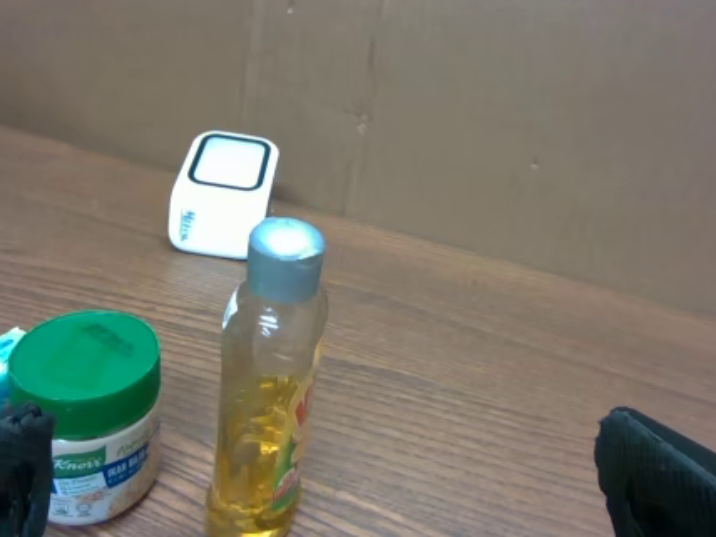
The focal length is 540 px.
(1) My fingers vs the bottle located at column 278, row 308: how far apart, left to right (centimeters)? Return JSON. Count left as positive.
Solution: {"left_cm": 2.4}
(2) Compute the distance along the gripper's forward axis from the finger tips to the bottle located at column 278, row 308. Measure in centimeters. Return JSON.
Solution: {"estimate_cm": 11.3}
